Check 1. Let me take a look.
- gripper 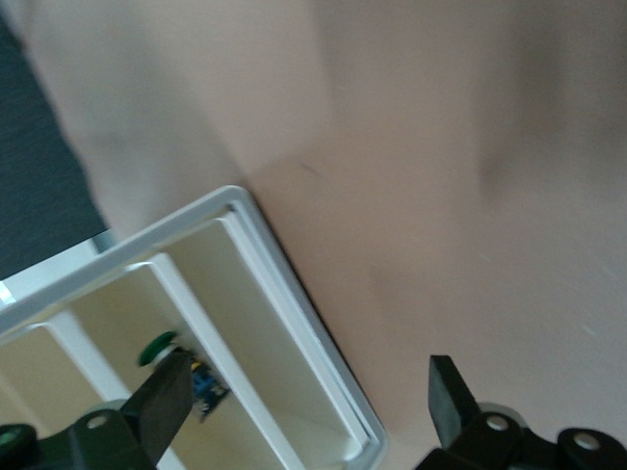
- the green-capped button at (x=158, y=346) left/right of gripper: left
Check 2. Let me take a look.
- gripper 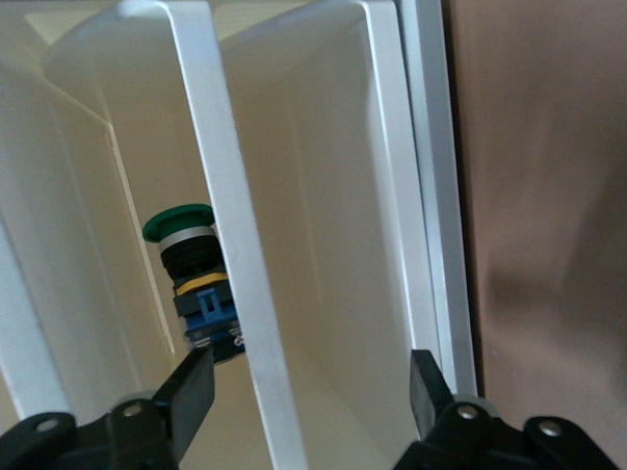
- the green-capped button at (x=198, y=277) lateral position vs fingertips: left 0.05 m
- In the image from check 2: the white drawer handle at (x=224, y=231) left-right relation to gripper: left
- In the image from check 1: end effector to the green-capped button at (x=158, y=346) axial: 0.17 m
